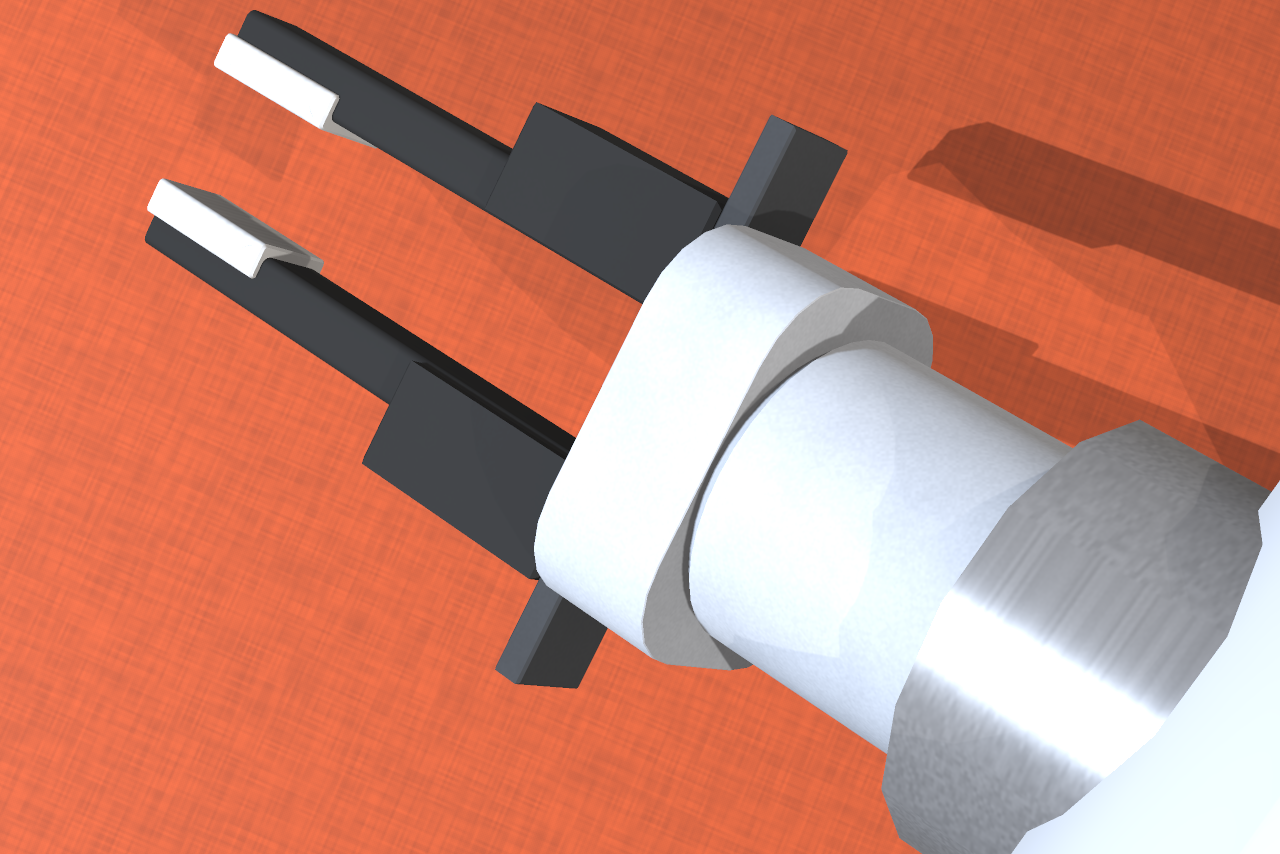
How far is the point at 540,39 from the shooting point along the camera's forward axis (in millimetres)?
666

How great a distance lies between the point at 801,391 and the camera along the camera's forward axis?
0.418 meters

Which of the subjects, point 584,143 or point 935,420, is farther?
point 584,143

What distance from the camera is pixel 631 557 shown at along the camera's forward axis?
0.426m

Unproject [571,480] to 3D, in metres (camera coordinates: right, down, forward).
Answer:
(-0.011, 0.009, 0.434)

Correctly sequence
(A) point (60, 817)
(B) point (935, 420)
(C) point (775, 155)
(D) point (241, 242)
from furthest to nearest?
(A) point (60, 817)
(D) point (241, 242)
(C) point (775, 155)
(B) point (935, 420)

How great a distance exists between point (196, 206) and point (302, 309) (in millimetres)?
35

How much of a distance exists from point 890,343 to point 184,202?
151mm

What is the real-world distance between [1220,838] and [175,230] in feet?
0.844

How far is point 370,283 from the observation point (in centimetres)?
65.6

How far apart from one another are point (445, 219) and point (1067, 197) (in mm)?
156

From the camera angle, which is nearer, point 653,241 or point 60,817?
point 653,241

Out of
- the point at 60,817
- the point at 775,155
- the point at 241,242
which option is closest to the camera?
the point at 775,155

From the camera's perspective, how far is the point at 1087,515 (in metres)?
0.382

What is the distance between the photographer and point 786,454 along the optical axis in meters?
0.412

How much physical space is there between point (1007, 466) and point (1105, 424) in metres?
0.257

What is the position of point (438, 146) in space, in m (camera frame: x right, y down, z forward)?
(-0.037, -0.051, 0.483)

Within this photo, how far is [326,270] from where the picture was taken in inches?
25.84

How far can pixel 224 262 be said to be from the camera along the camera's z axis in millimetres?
508

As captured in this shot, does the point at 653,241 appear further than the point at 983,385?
No

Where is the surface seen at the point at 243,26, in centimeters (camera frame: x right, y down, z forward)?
(-7.7, -7.8, 51.3)

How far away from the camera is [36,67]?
0.663 meters

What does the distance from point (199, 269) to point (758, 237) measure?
0.422 feet
